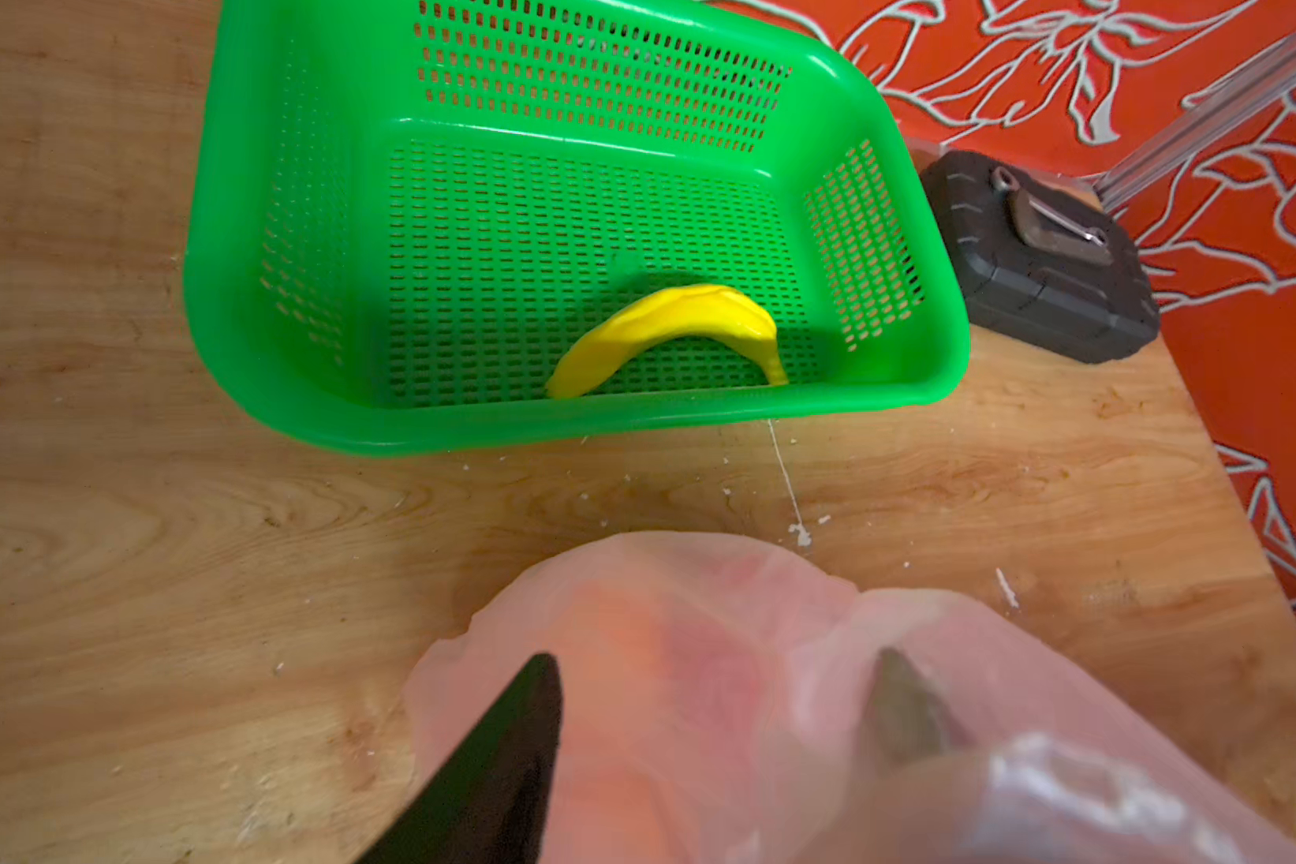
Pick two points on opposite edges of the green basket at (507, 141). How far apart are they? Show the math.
Physical size: about 37.5 cm
Edge pixels: (196, 188), (920, 188)
Size in pixels = 920 - 196 = 724 px
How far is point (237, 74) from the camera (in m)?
0.212
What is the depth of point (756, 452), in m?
0.353
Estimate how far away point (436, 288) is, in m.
0.305
